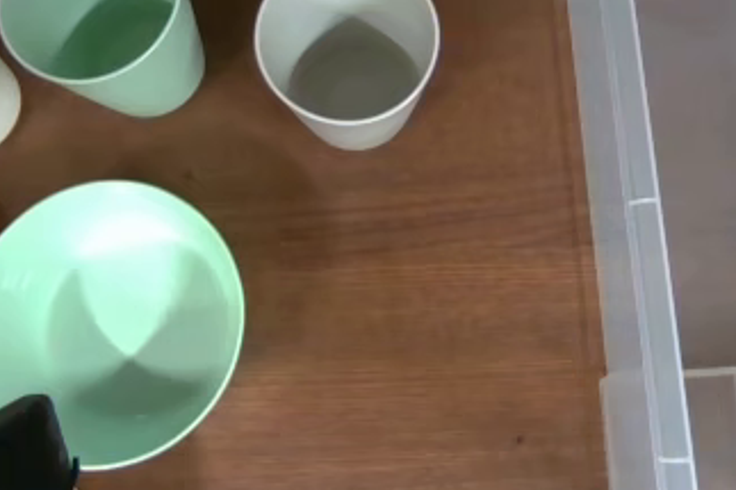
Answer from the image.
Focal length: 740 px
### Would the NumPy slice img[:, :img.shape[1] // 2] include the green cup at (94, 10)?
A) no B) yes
B

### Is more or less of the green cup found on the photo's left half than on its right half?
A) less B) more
B

